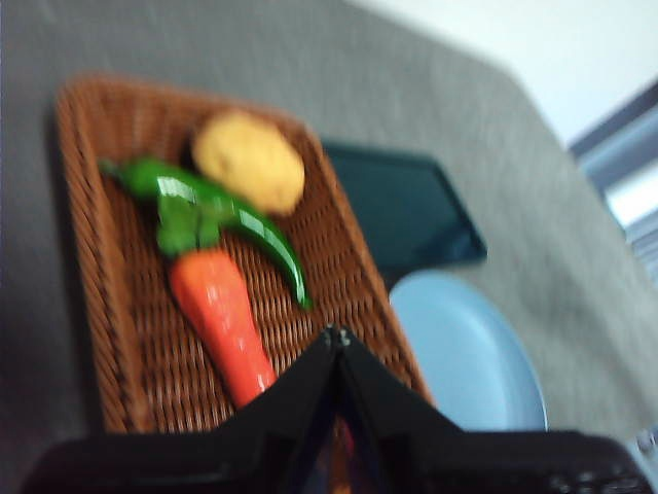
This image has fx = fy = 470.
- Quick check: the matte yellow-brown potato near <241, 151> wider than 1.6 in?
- Yes.
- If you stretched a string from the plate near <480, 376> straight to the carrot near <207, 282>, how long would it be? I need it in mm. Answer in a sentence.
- Measured in 3D, the distance from the plate near <480, 376> to the carrot near <207, 282> is 298 mm.
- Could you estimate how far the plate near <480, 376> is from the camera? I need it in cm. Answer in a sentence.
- Seen from the camera, the plate near <480, 376> lies at a depth of 45.8 cm.
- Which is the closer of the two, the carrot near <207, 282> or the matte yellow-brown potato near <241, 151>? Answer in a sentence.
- When the carrot near <207, 282> and the matte yellow-brown potato near <241, 151> are compared by distance to the camera, the closer is the carrot.
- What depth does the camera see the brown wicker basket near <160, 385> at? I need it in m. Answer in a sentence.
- From the viewpoint of this photo, the brown wicker basket near <160, 385> is 0.277 m away.
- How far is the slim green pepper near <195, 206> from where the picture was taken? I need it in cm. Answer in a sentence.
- The estimated depth of the slim green pepper near <195, 206> from the camera is 33.0 cm.
